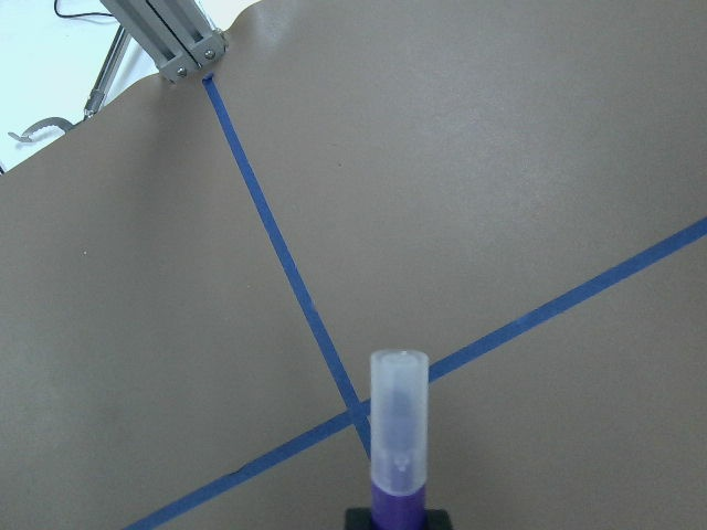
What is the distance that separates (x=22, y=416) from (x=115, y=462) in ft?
0.353

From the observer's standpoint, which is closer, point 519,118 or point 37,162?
point 519,118

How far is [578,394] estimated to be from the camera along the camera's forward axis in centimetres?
31.2

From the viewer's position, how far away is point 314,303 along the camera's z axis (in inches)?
15.22

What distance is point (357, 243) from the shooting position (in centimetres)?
39.4

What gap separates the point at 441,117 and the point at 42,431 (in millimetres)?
415

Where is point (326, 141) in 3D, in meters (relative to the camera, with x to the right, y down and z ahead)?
(-0.023, -0.104, 0.436)

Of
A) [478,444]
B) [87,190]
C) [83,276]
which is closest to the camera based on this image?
[478,444]

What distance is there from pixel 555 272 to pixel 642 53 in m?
0.185

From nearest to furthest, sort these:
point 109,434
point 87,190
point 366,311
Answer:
point 366,311
point 109,434
point 87,190

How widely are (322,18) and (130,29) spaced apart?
0.569 ft

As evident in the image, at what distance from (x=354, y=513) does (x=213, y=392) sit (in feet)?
0.845

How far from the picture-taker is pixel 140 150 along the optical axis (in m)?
0.498

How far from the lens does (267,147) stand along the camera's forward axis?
1.485 ft

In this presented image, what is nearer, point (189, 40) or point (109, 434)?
point (109, 434)

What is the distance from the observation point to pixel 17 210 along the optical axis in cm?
52.0

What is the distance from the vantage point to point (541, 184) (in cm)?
36.6

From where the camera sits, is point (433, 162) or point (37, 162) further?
point (37, 162)

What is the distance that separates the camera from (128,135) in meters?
0.510

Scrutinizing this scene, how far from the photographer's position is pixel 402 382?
0.469 feet

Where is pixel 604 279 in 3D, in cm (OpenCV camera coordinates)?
(16.3, 1.1, 33.1)

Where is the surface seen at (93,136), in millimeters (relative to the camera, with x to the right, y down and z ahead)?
(-269, -131, 525)

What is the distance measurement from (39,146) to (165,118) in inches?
12.21
